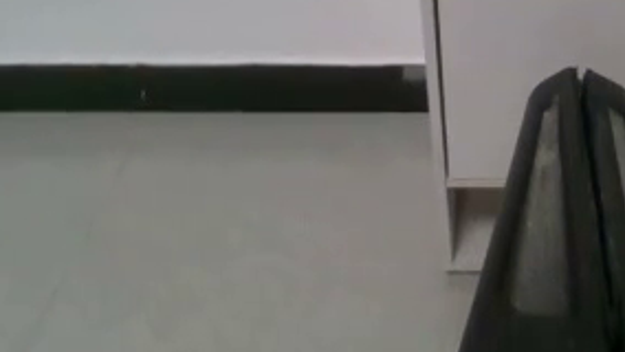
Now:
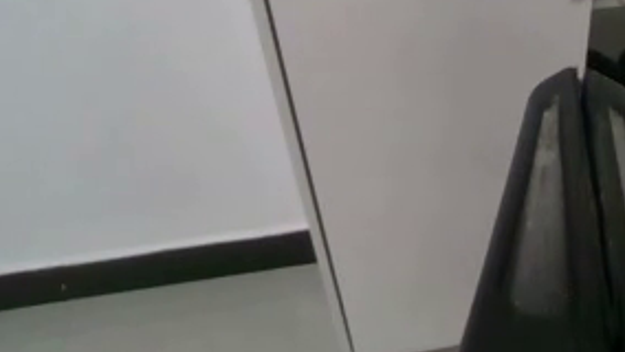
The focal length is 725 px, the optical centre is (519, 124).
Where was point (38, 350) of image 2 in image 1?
[104, 156]
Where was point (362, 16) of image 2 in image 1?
out of view
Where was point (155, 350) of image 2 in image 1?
[225, 174]
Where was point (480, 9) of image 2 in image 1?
out of view
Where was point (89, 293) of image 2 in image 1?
[166, 108]
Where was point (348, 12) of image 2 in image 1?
out of view
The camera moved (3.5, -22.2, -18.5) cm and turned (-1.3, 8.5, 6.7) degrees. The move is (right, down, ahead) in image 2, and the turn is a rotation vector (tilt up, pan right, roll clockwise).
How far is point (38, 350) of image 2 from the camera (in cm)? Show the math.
Same point in image 1: (104, 156)
Lens distortion: small
With the camera's turn undone = (104, 156) rotated by (1.3, -8.5, -6.7) degrees = (-46, 202)
Disparity in y = 202 − 350 = -148 px
Pixels from centre = 202 − 124 = 78 px
Depth = (focal length × move down − pixels from centre × move ahead) ÷ disparity = (725 × (-22.2) − 78 × (-18.5)) ÷ (-148) = (-16095 − (-1443)) ÷ (-148) = -14652 ÷ (-148) = 99.0 cm
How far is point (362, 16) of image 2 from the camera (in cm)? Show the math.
Same point in image 1: out of view, so can't triangulate
Estimated depth ≈ 51.8 cm
